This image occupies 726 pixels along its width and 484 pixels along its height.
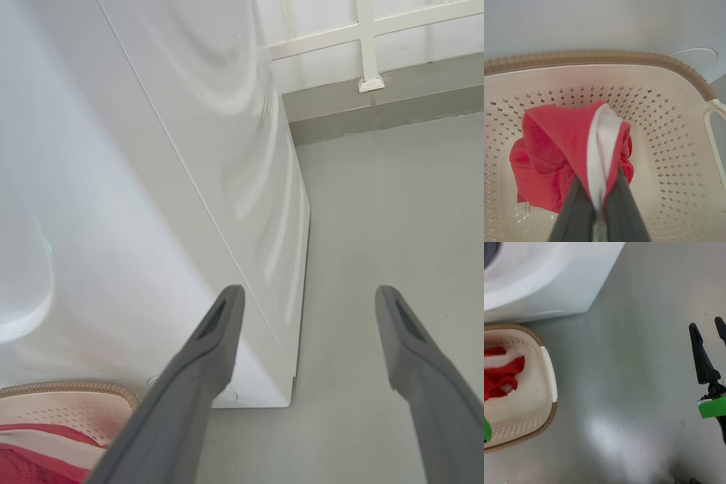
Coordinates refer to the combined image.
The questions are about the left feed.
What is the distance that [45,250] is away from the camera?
0.249 m

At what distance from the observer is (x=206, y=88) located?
0.909 feet

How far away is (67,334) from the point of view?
337mm

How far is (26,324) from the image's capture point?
1.158 ft

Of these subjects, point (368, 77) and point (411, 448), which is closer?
point (411, 448)

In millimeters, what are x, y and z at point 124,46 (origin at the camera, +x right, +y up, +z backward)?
(-63, 106, -189)

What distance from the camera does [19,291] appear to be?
1.090 feet

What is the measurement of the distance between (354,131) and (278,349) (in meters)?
0.667

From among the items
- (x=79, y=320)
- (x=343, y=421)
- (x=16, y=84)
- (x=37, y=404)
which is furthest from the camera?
(x=37, y=404)

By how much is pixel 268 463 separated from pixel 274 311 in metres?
0.177

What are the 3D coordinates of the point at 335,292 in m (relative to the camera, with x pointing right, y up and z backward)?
(0.150, -0.081, -0.511)

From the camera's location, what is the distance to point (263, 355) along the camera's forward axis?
0.329 m

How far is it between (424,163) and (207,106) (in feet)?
1.864

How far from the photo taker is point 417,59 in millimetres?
861

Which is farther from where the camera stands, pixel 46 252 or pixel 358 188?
pixel 358 188

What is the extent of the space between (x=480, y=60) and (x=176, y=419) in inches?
42.96

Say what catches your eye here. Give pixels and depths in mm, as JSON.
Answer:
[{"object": "wall", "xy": [474, 28], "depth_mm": 775}]

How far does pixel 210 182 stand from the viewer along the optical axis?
0.874 ft
